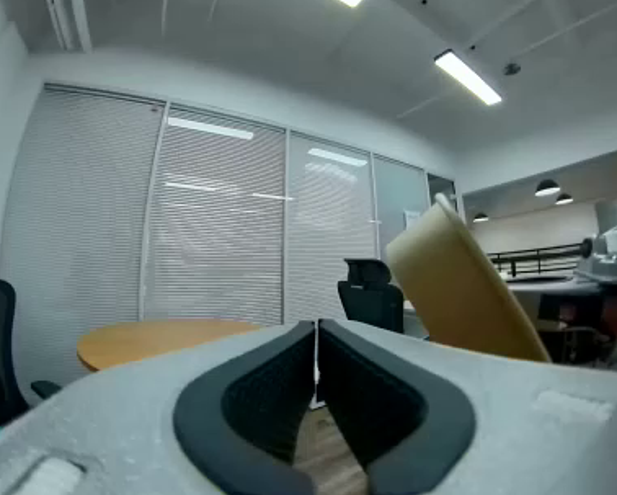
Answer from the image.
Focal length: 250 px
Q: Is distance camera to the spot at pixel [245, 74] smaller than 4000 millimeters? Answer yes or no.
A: yes
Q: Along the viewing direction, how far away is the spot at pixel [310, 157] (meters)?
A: The depth is 2.30 meters.
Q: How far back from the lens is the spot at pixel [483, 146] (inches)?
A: It's 133 inches away.
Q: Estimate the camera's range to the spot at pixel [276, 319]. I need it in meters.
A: It's about 2.05 meters away.
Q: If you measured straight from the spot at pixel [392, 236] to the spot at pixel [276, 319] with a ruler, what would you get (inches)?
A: ~63 inches
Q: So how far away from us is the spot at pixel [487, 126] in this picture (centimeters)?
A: 328 centimeters from the camera.
